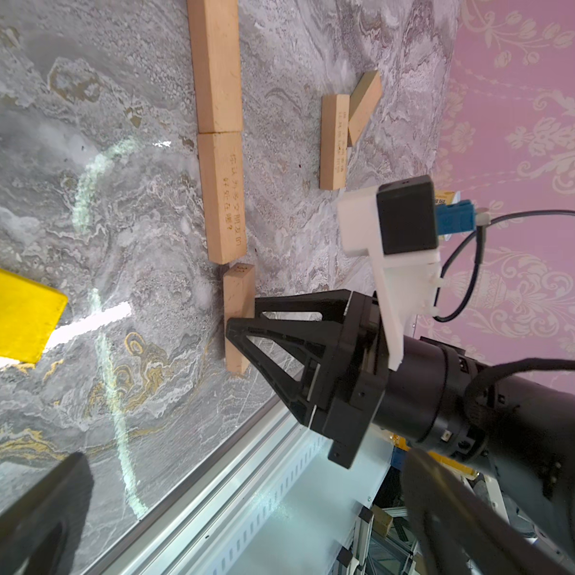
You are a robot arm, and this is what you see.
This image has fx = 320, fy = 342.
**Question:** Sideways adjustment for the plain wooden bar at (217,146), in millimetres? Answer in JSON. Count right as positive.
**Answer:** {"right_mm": -17}

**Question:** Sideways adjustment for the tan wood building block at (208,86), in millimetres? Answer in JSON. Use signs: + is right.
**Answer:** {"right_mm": -21}

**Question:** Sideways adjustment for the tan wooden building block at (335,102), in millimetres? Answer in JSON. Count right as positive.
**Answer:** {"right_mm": 75}

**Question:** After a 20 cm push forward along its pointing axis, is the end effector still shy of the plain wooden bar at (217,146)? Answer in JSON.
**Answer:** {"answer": false}

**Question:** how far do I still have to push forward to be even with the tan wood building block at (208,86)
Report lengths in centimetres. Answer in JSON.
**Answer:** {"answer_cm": 14.0}

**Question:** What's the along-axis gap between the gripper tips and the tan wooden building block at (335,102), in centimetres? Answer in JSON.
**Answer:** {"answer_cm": 24.8}

